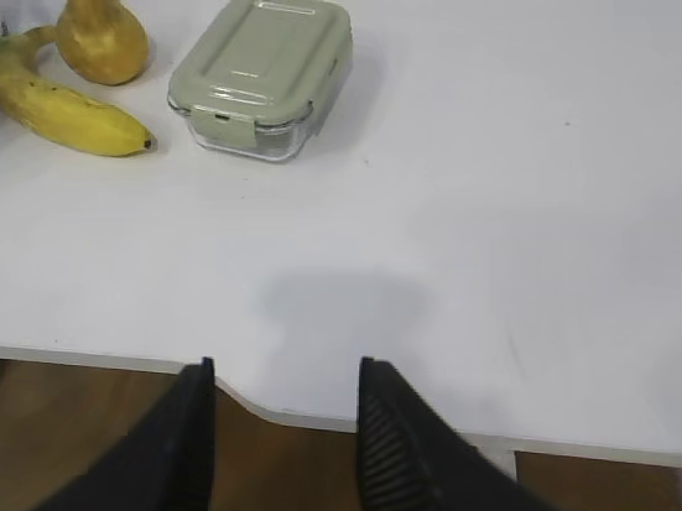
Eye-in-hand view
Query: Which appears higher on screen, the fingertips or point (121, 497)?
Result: In the picture, the fingertips appear higher than point (121, 497).
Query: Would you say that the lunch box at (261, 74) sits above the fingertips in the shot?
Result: Yes.
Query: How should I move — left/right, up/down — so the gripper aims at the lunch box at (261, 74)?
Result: Move 0.3 inches left and 1.0 inches up to align with the lunch box.
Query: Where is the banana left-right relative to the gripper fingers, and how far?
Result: Looks like 6.2 inches left.
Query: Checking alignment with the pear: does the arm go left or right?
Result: Left, I think.
